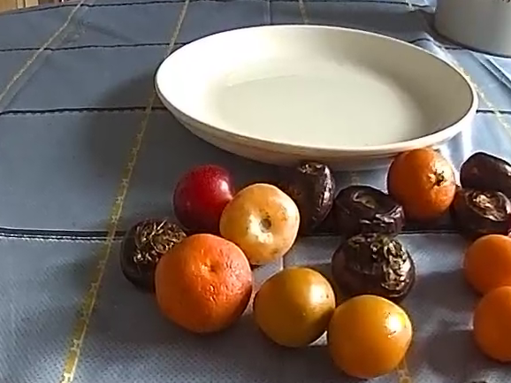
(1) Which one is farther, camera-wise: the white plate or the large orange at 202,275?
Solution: the white plate
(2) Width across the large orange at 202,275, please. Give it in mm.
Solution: 45 mm
